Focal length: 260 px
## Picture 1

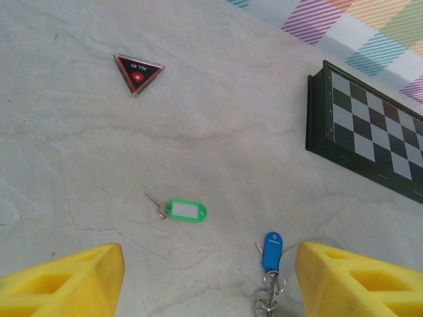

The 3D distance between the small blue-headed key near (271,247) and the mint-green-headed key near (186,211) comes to eleven centimetres.
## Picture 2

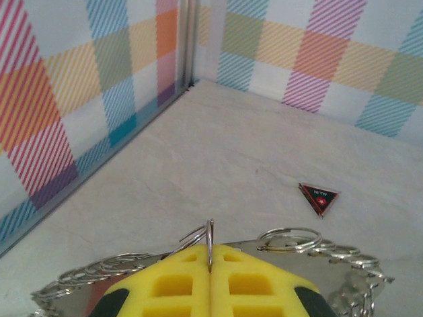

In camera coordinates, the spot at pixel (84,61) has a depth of thirty-eight centimetres.
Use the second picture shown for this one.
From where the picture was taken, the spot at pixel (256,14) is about fifty-six centimetres away.
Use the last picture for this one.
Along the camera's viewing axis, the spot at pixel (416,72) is fifty-one centimetres out.
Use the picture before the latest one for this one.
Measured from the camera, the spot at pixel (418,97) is sixty-five centimetres away.
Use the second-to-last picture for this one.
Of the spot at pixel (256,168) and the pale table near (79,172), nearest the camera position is the pale table near (79,172).
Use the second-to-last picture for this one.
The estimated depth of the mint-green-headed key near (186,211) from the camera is twenty-nine centimetres.
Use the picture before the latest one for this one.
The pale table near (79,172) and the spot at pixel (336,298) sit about twenty-six centimetres from each other.
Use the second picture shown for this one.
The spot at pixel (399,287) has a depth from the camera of thirty-three centimetres.
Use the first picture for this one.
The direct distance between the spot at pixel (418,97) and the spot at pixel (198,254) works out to seventy centimetres.
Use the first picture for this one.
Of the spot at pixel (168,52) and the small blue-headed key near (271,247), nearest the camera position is the small blue-headed key near (271,247).
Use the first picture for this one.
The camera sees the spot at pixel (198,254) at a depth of twenty-eight centimetres.
